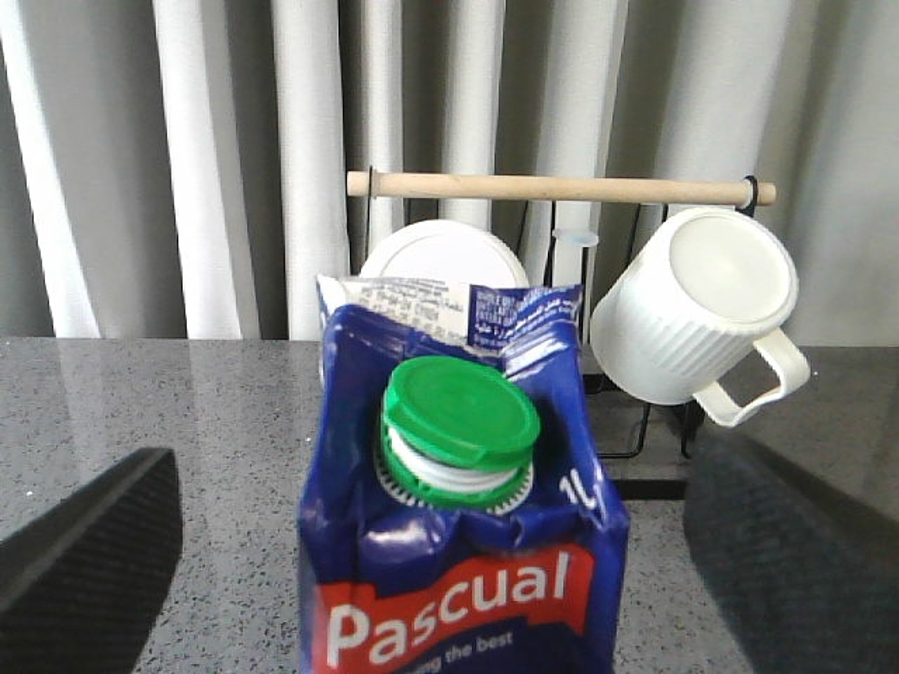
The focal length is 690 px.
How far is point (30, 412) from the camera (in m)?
0.47
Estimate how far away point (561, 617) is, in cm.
13.4
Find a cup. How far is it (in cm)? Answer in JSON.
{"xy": [707, 294], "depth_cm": 34.0}
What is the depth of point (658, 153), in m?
0.57
